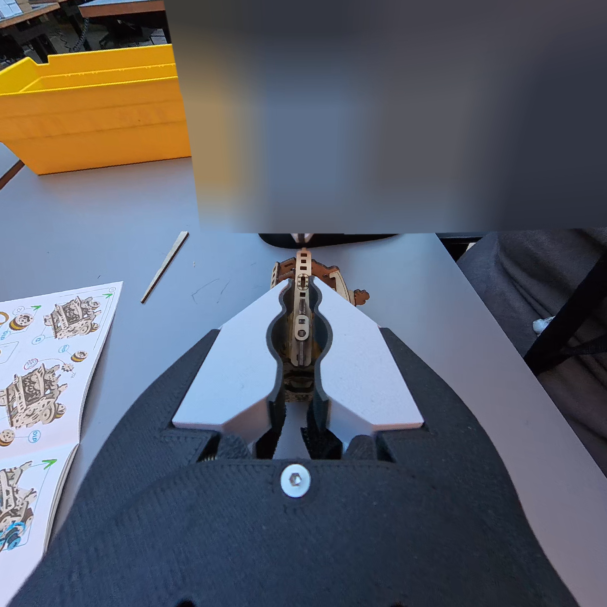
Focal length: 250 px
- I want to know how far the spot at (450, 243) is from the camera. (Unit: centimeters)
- ~45.6cm.
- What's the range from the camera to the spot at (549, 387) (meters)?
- ~0.218m.
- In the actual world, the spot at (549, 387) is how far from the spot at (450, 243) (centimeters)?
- ~30.2cm.
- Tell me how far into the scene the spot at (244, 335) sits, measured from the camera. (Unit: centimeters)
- ~9.3cm.
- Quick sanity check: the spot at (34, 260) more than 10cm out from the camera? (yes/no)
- Yes.
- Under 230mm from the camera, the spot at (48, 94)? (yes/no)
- No.
